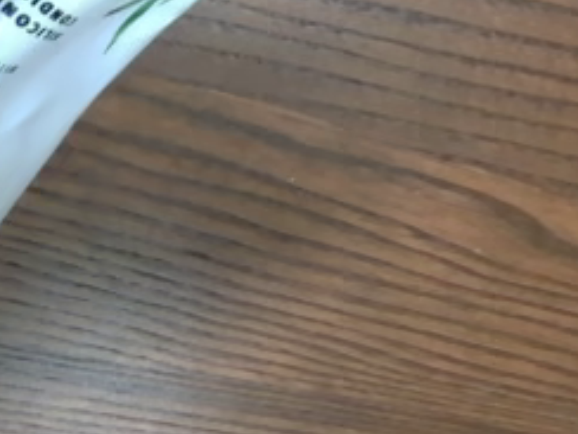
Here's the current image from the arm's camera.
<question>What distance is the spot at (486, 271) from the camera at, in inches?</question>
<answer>8.3 inches.</answer>
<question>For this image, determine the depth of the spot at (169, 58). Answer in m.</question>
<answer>0.169 meters.</answer>
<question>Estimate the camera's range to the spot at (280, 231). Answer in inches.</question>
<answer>7.6 inches.</answer>
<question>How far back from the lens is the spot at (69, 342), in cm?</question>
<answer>19.0 centimeters.</answer>
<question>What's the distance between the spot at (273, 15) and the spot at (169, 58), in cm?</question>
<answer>2.5 centimeters.</answer>
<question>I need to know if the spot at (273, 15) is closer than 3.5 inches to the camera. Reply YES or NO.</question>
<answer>NO.</answer>
